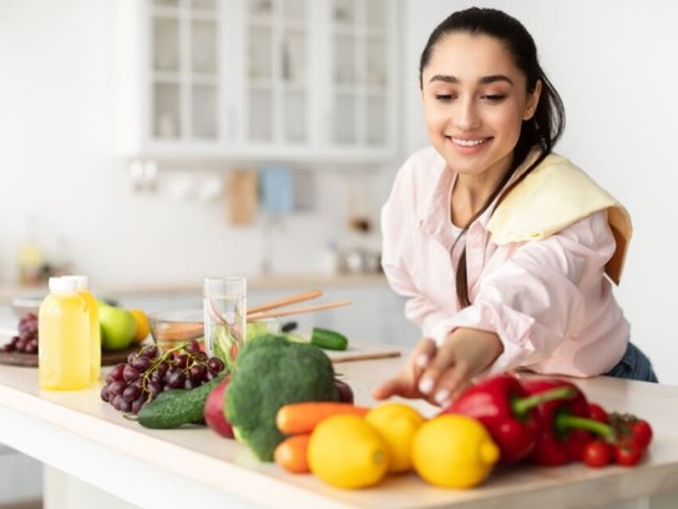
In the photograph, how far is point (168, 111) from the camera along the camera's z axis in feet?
17.5

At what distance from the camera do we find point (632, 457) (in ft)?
4.03

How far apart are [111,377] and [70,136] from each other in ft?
12.6

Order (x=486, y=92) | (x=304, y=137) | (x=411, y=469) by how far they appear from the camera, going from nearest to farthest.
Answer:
(x=411, y=469) < (x=486, y=92) < (x=304, y=137)

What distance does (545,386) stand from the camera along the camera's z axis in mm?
1250

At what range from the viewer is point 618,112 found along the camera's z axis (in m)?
4.92

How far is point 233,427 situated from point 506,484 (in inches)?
13.7

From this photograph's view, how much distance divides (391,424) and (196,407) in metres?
0.36

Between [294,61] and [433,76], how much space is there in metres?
4.03

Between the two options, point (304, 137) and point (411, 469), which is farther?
point (304, 137)

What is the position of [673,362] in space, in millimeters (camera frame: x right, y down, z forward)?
(1441, 464, 4766)

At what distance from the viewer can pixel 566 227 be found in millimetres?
1733

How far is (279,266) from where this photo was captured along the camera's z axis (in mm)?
5947

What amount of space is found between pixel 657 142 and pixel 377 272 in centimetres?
177

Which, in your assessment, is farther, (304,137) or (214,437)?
(304,137)

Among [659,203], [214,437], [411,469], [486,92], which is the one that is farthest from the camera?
[659,203]

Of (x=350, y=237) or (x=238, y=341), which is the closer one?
(x=238, y=341)

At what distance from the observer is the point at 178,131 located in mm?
5342

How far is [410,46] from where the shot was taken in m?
6.10

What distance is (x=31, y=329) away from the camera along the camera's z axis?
216 cm

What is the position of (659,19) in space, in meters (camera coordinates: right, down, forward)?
(1.37, -1.01, 4.73)

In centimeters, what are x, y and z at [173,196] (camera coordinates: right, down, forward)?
(-85, -30, 561)

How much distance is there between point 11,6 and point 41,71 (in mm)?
326
